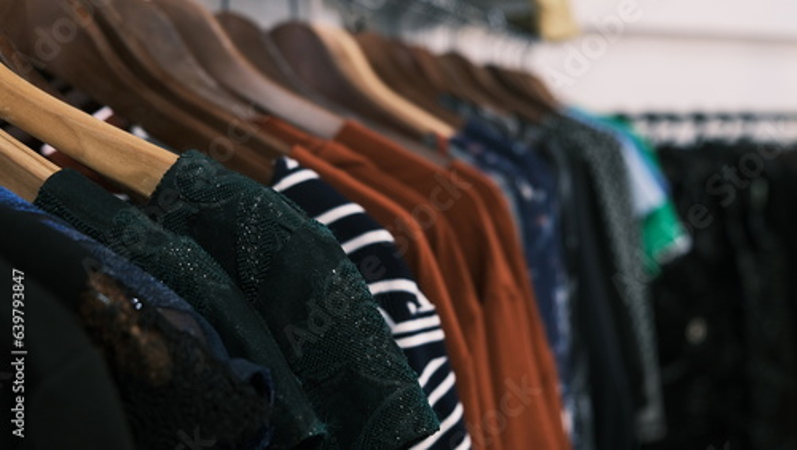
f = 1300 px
the wooden hanger at (330, 75) camera range ... 4.6 feet.
